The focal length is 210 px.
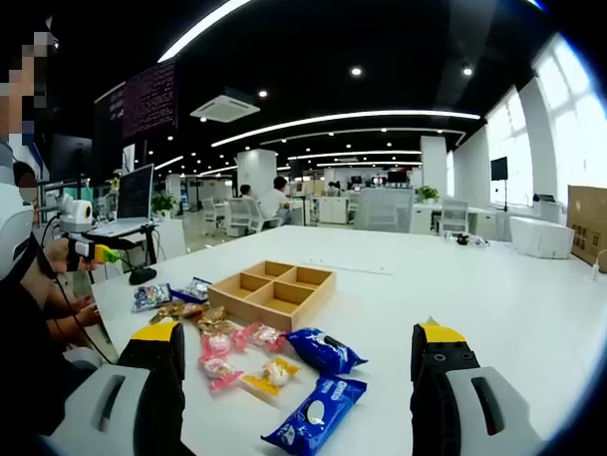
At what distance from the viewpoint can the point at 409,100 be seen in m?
3.222

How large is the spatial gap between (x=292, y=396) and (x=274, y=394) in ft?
0.088

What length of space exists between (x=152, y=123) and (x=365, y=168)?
18.600ft

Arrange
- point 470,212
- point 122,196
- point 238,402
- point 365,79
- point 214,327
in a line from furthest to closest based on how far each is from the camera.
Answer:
1. point 365,79
2. point 470,212
3. point 122,196
4. point 214,327
5. point 238,402

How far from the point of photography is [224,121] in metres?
3.491

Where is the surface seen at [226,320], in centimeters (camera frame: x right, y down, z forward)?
(-13.9, 16.9, 33.9)

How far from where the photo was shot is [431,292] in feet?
1.373

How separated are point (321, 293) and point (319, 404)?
0.850 feet

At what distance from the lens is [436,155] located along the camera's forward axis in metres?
4.623

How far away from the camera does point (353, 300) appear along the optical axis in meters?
0.425

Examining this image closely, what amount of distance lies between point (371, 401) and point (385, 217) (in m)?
1.333

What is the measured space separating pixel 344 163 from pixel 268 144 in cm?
220.0

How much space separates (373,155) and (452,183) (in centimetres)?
260.7

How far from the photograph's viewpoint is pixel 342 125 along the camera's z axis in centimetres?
482.8

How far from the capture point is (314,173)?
563.3cm

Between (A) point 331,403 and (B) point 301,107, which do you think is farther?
(B) point 301,107

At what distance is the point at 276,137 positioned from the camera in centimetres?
524.9

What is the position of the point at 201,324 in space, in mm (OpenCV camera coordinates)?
(-177, 169, 310)

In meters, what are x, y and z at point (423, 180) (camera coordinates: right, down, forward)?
(3.214, -1.292, 4.904)

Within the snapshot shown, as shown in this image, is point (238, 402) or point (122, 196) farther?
point (122, 196)

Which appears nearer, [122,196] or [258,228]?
[122,196]

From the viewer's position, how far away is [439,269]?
54.5cm

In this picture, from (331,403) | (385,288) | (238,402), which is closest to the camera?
(331,403)
